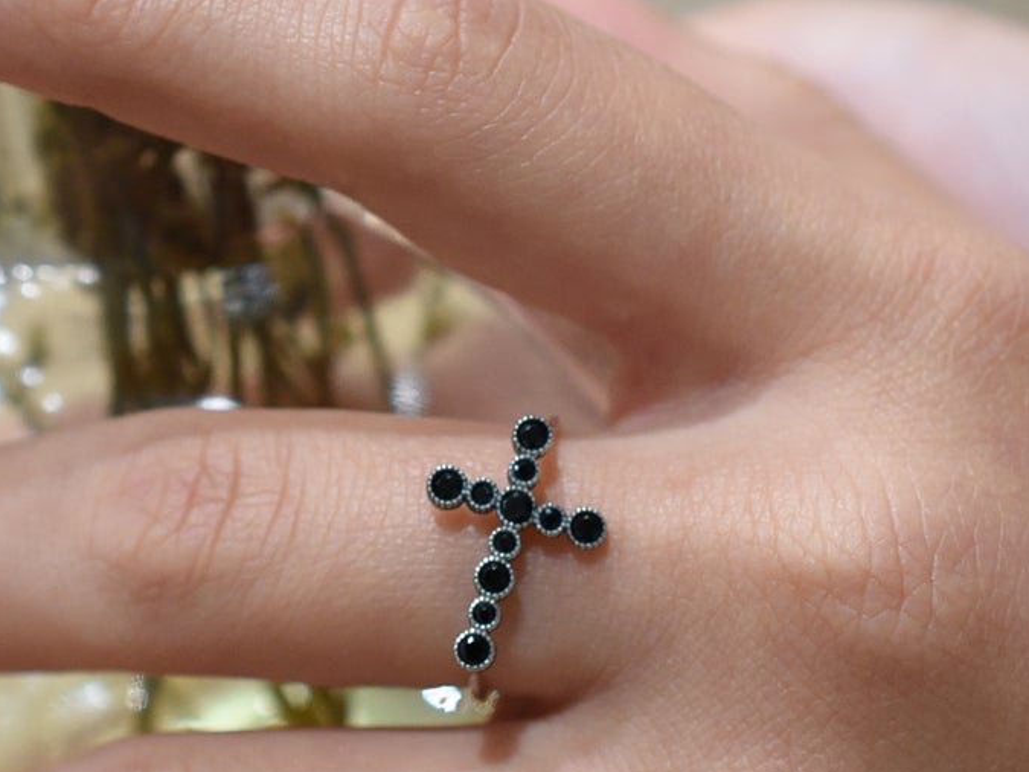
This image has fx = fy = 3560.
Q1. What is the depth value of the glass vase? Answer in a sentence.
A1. The estimated depth of the glass vase from the camera is 0.266 meters.

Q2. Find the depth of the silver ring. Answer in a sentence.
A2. The silver ring is at a depth of 0.231 meters.

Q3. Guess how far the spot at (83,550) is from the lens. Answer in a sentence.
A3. The range from the camera to the spot at (83,550) is 0.240 meters.

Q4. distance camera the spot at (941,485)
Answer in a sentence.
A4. The estimated depth of the spot at (941,485) from the camera is 0.238 meters.

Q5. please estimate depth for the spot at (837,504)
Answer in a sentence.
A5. The depth at the spot at (837,504) is 0.236 meters.

